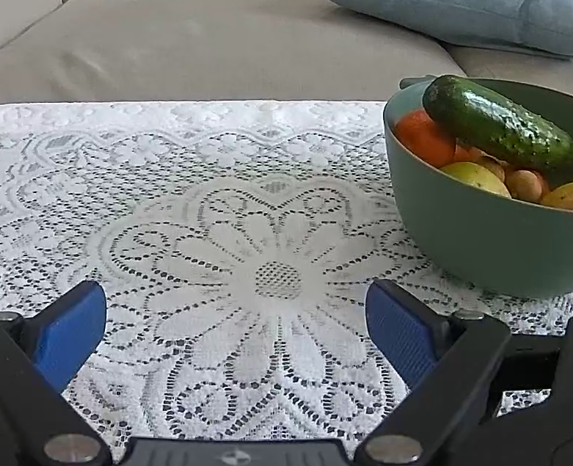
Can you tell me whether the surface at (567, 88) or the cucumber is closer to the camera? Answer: the cucumber
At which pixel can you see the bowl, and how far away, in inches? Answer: (511, 242), 10.6 inches
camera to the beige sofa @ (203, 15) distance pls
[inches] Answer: 31.6 inches
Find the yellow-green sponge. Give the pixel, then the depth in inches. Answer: can't see any yellow-green sponge
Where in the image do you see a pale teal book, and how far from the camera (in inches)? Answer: pale teal book not visible
